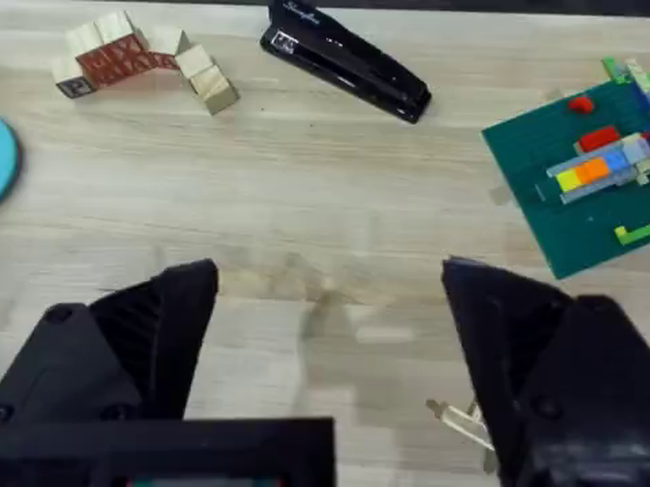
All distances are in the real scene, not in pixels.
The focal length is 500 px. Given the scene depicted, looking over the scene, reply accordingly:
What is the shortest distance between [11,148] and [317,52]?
32.1 cm

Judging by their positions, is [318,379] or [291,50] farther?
[291,50]

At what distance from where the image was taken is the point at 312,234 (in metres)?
0.471

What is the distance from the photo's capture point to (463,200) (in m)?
0.472

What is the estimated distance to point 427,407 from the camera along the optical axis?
17.03 inches

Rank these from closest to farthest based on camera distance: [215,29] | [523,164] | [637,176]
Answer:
[637,176] < [523,164] < [215,29]

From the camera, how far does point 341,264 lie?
0.464m

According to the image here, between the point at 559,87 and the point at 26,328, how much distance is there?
1.858ft

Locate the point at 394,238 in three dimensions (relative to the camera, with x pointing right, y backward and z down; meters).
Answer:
(0.066, -0.467, -0.004)

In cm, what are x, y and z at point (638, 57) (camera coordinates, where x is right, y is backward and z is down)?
(31.7, -49.6, -18.9)

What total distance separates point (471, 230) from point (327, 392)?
0.656 feet

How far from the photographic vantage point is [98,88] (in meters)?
0.515

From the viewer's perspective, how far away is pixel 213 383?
0.445 metres

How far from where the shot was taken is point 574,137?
18.70 inches

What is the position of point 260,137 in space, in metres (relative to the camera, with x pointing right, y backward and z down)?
(-0.065, -0.496, -0.107)

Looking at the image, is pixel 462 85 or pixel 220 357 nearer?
pixel 220 357

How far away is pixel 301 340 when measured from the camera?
450 mm

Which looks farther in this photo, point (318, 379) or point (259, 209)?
point (259, 209)

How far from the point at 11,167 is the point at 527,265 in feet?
1.670

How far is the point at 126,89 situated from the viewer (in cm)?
51.5

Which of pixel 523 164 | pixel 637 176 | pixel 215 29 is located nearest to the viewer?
pixel 637 176

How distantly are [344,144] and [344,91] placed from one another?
58mm

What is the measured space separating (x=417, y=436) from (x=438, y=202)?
8.36 inches
